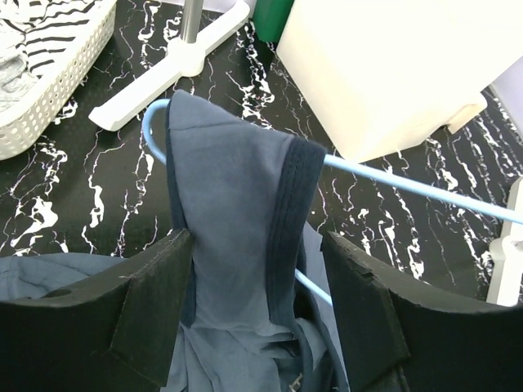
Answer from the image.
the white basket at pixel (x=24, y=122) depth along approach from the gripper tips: 7.4 inches
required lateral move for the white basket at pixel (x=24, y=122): left
